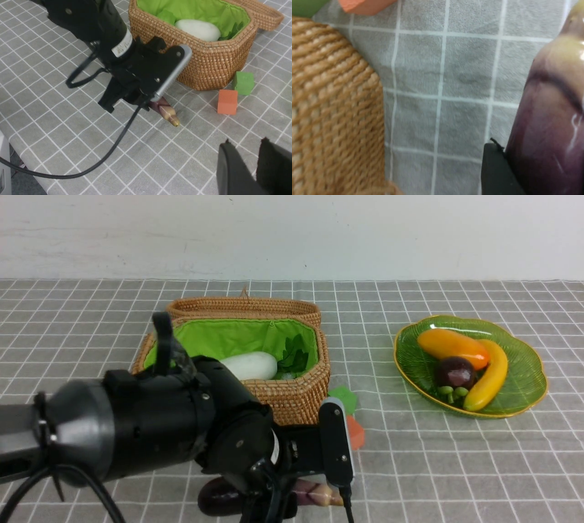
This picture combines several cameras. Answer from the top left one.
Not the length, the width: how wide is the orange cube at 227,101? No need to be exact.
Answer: Around 36 mm
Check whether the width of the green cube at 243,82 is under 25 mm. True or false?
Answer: False
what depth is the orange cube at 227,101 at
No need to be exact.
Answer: Around 481 mm
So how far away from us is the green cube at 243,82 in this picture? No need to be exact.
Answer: Around 508 mm
